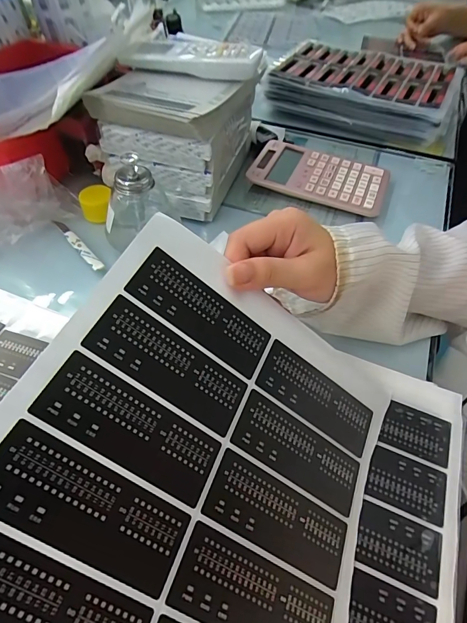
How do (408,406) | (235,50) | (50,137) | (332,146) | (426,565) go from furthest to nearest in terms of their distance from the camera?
(332,146)
(50,137)
(235,50)
(408,406)
(426,565)

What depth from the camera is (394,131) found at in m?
0.562

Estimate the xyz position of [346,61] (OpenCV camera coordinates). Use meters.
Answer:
(0.197, -0.434, 0.654)

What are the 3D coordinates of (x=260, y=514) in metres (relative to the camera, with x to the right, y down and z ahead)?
(0.015, 0.111, 0.206)

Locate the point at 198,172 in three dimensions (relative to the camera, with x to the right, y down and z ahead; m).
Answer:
(-0.038, -0.151, 0.411)

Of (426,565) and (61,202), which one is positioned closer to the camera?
(426,565)

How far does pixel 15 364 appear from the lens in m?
0.305

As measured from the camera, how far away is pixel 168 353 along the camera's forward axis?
213mm

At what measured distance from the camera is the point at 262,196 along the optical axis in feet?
1.643

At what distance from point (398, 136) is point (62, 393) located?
58.7 centimetres

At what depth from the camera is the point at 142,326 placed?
211mm

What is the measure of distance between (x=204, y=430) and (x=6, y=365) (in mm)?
195

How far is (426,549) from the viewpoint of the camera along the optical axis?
9.02 inches

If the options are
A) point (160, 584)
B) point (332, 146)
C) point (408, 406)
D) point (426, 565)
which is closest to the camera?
point (160, 584)

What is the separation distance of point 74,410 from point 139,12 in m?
0.534

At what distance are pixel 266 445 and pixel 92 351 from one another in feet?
0.373

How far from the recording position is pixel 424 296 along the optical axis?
0.326 m

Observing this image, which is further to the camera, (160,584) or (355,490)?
(355,490)

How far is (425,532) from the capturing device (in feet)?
0.770

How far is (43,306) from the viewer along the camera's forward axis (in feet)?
1.125

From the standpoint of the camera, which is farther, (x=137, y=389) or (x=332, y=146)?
(x=332, y=146)

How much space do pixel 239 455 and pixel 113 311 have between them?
0.107m

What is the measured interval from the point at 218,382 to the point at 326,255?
0.373 ft
